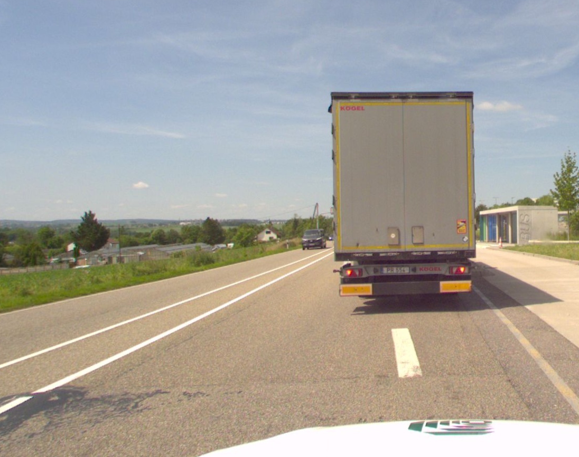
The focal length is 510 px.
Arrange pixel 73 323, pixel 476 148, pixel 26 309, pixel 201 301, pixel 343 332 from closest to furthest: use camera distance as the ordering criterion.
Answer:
pixel 343 332 → pixel 476 148 → pixel 73 323 → pixel 201 301 → pixel 26 309

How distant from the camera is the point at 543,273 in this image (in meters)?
14.8

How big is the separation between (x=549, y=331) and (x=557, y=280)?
739cm

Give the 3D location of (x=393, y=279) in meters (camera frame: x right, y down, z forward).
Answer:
(2.09, 1.02, 10.05)

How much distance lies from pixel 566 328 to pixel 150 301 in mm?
10213

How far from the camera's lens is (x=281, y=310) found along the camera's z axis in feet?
34.5

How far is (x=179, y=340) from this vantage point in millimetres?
8200

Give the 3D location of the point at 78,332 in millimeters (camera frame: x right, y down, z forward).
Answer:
(-3206, 1690, 9798)

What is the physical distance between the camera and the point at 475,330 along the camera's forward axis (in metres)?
7.13

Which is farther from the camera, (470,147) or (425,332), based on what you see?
(470,147)

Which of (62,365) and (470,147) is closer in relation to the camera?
(62,365)

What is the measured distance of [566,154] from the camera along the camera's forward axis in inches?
1182

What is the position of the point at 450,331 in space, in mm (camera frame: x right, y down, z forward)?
(2346, 1493, 7167)

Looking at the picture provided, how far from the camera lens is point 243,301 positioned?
1219 cm

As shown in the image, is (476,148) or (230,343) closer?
(230,343)

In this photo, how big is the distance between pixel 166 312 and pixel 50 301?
5.48 m

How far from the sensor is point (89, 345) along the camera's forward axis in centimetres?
837

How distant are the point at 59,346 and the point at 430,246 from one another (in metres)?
5.69

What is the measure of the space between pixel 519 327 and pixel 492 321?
37.1 inches

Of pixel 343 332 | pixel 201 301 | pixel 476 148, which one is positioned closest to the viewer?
pixel 343 332

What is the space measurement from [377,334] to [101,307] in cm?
785

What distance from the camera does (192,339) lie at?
8.26 m

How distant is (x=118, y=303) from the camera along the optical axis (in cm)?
1406
